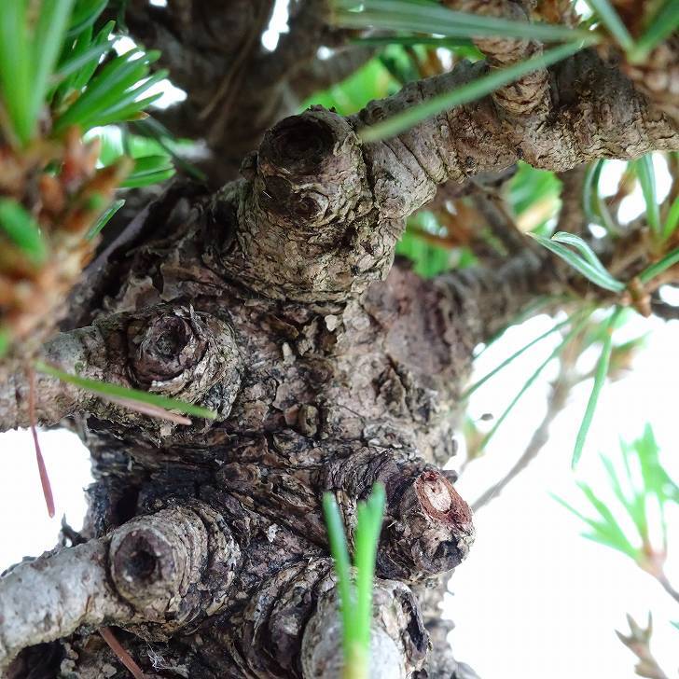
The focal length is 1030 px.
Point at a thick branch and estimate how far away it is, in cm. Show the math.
Pixel: (374, 186)
Opposite edges: (225, 256), (635, 92)
Size in pixels = √((635 - 225)² + (256 - 92)²) = 442 px
True size ≈ 7.6 cm
Depth = focal length × true size / size in pixels = 1030 × 7.6 / 442 = 17.7 cm
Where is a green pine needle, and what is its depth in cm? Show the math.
Pixel: (465, 93)
Opposite edges: (361, 138), (585, 43)
Size in pixels = √((585 - 361)² + (138 - 43)²) = 243 px
True size ≈ 3.1 cm
Depth = focal length × true size / size in pixels = 1030 × 3.1 / 243 = 13.1 cm
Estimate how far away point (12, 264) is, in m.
0.125
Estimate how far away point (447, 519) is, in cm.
18.1
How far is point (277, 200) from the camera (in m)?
0.176
